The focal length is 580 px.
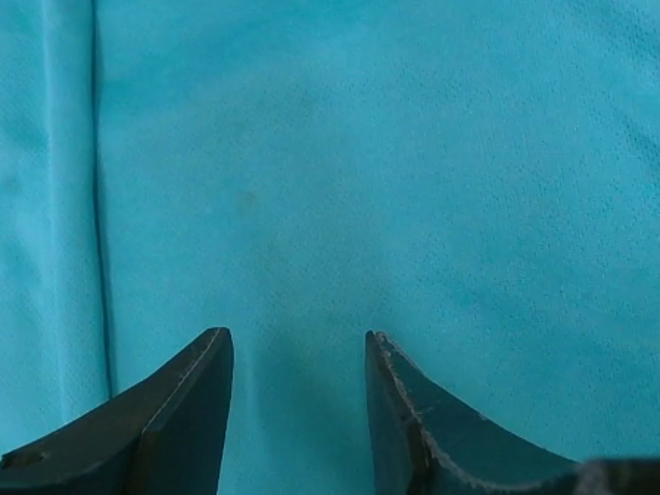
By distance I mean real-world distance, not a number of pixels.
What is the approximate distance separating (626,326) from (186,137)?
0.464 ft

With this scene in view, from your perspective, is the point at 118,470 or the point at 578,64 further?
the point at 578,64

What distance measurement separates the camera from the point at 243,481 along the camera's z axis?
0.559 feet

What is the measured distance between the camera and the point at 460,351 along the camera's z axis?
162mm

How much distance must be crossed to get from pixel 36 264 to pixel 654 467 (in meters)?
0.195

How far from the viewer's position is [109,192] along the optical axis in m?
0.187

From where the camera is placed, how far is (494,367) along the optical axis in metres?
0.160

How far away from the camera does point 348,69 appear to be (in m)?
0.176

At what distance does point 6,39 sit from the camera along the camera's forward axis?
0.653ft

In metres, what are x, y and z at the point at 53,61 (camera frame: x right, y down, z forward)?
(-0.094, -0.063, 0.193)

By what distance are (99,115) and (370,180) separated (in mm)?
94

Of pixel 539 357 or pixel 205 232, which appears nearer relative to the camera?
pixel 539 357

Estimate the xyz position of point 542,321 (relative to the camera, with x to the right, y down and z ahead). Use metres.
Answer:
(0.059, 0.021, 0.159)

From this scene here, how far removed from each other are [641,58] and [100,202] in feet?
0.555

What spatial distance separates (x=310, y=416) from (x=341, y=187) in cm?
6.8

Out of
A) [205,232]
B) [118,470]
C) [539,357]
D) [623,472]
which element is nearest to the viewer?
[623,472]

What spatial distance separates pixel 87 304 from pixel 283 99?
0.296ft

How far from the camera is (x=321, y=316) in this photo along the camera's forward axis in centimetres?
17.0

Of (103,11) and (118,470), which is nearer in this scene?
(118,470)

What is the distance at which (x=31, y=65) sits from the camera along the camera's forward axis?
0.196 meters

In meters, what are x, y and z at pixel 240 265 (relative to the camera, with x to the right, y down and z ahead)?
(-0.027, 0.006, 0.177)

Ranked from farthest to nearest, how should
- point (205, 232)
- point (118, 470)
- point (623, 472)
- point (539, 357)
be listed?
point (205, 232) > point (539, 357) > point (118, 470) > point (623, 472)

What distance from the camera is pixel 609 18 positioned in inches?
6.39
